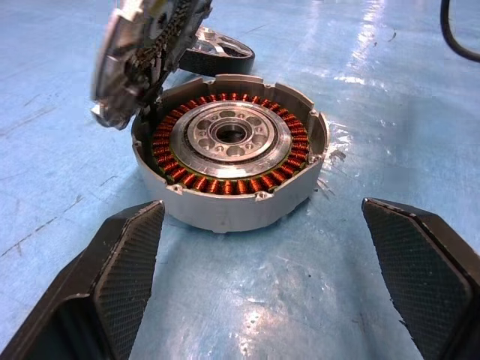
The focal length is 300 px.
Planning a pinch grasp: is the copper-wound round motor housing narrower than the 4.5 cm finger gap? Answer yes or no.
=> No
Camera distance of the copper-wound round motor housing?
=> About 14.0 cm
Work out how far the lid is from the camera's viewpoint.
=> About 10.6 cm
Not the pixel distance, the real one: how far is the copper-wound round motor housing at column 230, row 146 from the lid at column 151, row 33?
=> About 5.7 cm
